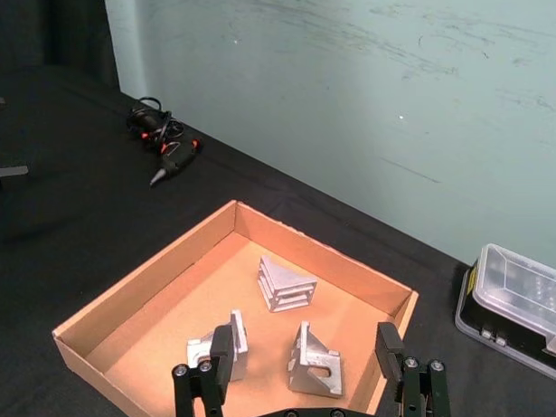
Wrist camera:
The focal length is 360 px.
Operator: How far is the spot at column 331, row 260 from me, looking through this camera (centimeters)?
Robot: 34.4 centimeters
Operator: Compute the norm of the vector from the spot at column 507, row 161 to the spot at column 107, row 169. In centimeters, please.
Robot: 61.0 centimeters
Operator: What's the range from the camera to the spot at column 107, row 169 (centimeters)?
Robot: 45.2 centimeters
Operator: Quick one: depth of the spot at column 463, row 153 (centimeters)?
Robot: 61.8 centimeters
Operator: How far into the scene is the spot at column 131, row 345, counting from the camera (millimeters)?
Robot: 271 millimeters
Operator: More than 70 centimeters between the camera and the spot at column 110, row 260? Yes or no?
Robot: No
